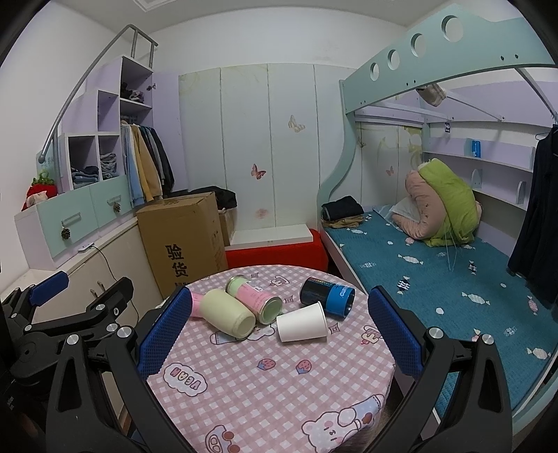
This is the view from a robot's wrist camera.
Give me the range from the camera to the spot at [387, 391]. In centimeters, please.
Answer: 24.0 cm
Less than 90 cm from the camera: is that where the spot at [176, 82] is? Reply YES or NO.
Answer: NO
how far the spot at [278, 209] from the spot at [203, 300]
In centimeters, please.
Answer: 149.8 cm
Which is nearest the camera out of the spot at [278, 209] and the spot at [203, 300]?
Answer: the spot at [203, 300]
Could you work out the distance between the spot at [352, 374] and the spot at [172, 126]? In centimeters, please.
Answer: 189.6 cm
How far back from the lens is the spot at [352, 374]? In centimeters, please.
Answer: 28.5 cm
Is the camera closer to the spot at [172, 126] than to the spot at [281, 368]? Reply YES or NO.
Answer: NO
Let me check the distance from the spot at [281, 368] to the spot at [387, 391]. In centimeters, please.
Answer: 19.1 cm
